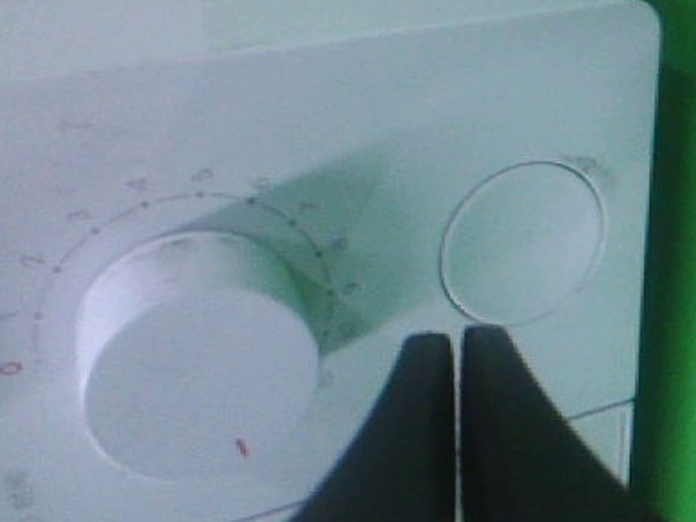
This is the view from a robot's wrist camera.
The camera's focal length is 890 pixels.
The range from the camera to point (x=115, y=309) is 5.4 in.
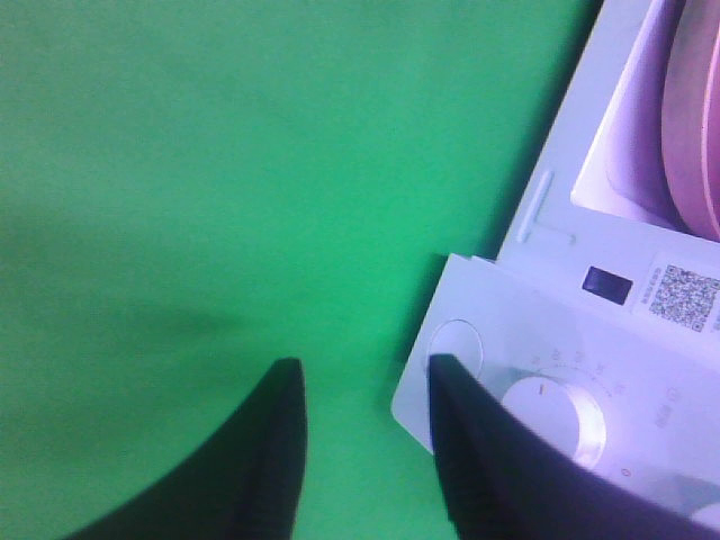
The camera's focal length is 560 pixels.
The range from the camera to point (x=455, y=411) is 3.7 in.
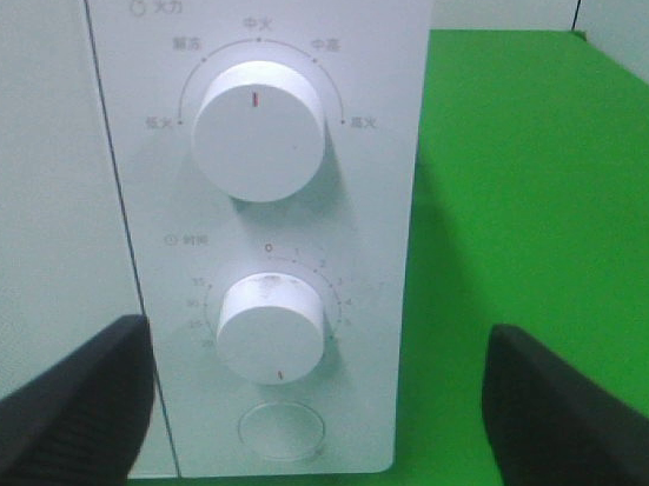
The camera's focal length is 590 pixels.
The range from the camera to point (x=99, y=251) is 7.6 in.
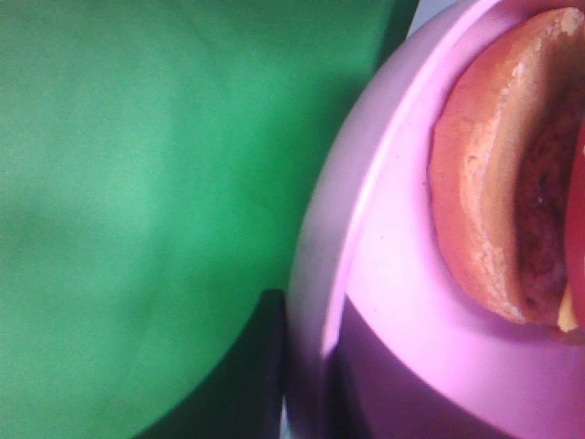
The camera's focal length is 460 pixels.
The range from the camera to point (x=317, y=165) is 8.8 in.
